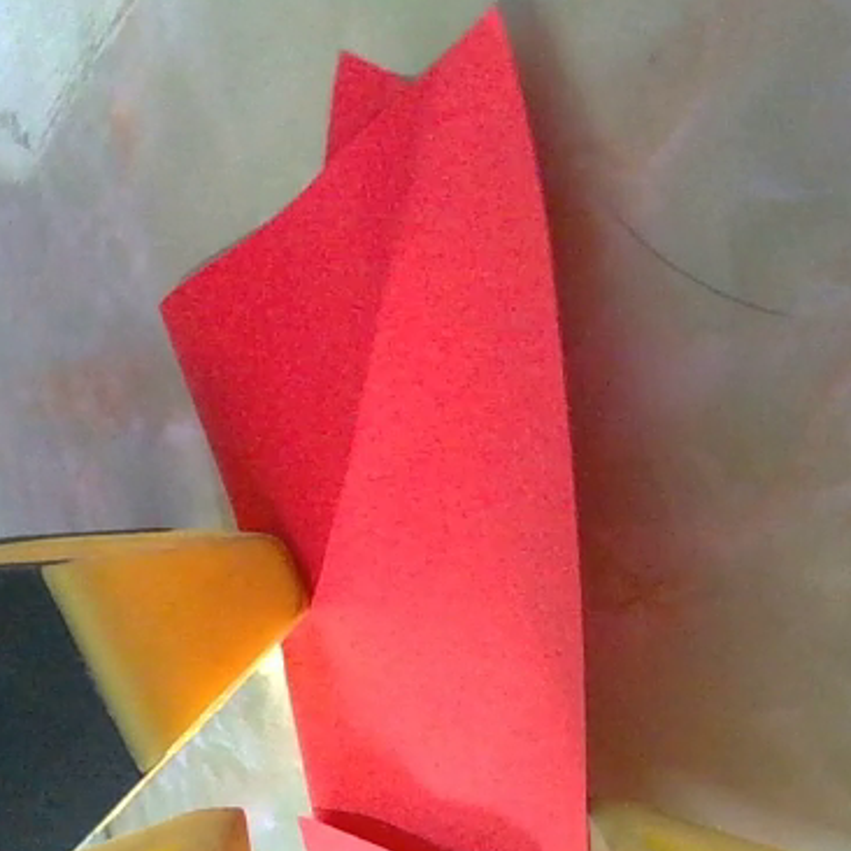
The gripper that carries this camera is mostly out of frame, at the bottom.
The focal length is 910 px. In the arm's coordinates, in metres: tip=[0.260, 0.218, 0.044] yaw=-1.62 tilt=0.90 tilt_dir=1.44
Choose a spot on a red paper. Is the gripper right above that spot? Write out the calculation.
Red paper: pixel (368, 349)
Going straight down, the gripper lands at: (613, 722)
Offset right in the image: about -0.041 m
Offset up in the image: about 0.041 m
Image right, in the arm's axes = (cos(yaw), sin(yaw)) = (cos(-1.62), sin(-1.62)) = (-0.049, -0.999)
Image up, in the arm's axes = (-sin(yaw), cos(yaw)) = (0.999, -0.049)
Move = offset right * image right + offset up * image up = -0.041 * (-0.049, -0.999) + 0.041 * (0.999, -0.049) = (0.043, 0.039) m
Goal = tip + move = (0.260, 0.218) + (0.043, 0.039) = (0.303, 0.257) m
Distance to move = sqrt(0.043^2 + 0.039^2) = 0.058 m
Lined up (within 0.02 m)? 0.058 >= 0.02, so no
